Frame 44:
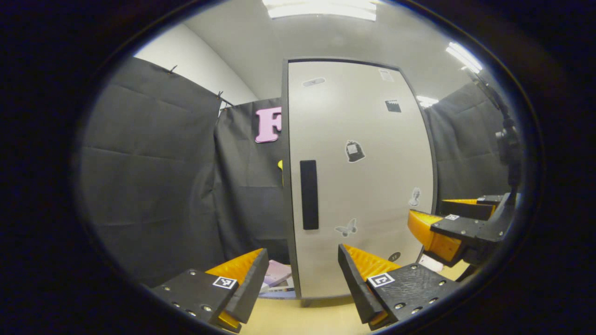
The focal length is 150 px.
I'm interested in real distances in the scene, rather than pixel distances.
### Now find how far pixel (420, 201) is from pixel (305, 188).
32 cm.

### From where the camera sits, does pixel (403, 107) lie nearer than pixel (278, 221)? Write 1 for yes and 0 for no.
1

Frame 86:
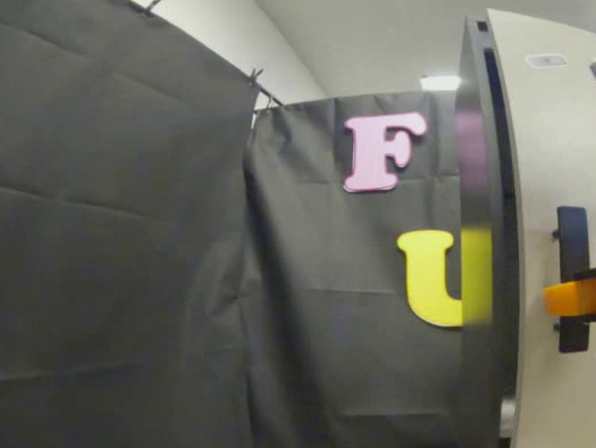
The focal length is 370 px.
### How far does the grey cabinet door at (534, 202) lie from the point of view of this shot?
32 cm.

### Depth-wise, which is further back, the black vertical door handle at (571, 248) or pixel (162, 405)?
Pixel (162, 405).

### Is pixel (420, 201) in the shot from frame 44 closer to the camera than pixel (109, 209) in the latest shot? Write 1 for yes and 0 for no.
1

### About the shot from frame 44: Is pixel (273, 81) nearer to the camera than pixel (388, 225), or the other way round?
Pixel (388, 225).

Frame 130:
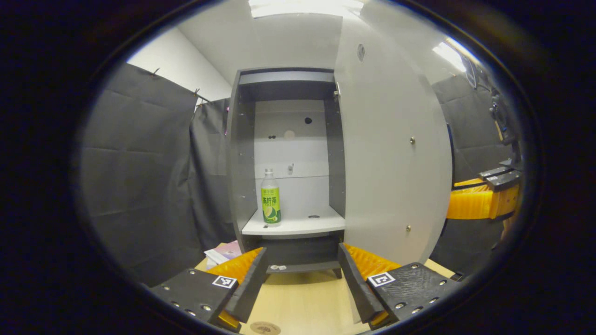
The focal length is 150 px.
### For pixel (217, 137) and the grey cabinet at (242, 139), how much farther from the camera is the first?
55 cm.

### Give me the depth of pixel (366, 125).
30 cm.

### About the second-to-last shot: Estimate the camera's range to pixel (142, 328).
79 cm.

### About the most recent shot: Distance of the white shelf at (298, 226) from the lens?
49 cm.

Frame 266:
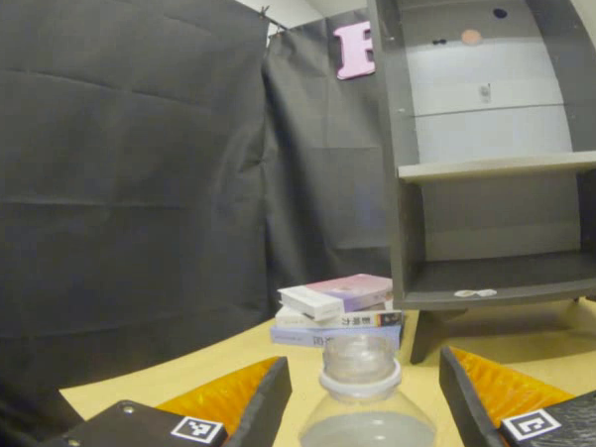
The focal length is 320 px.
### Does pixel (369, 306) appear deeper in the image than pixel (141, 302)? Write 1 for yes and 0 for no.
0

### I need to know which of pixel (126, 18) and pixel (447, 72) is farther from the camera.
Pixel (126, 18).

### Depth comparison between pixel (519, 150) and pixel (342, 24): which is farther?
Pixel (342, 24).

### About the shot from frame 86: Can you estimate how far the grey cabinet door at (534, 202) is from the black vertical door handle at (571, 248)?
8 cm.

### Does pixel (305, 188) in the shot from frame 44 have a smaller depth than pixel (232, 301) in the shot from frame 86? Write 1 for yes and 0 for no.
1

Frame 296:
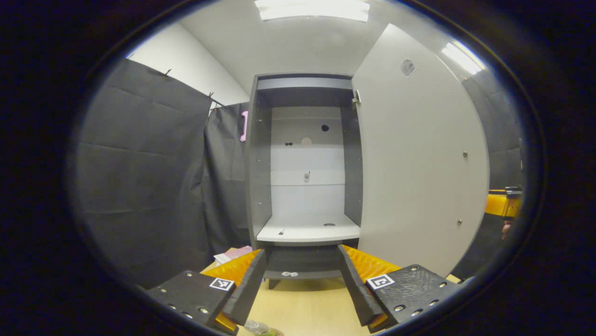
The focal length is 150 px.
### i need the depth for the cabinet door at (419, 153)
21 cm.

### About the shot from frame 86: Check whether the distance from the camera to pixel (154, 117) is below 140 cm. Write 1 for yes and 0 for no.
1

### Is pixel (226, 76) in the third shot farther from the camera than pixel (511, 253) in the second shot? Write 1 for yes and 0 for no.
1

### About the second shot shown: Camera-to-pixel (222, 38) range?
177 cm.

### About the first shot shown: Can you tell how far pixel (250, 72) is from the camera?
201 cm.

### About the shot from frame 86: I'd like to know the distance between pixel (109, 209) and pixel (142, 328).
32 cm.

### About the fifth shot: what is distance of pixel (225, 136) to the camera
119 cm.

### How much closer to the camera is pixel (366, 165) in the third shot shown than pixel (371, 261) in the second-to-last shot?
76 cm.

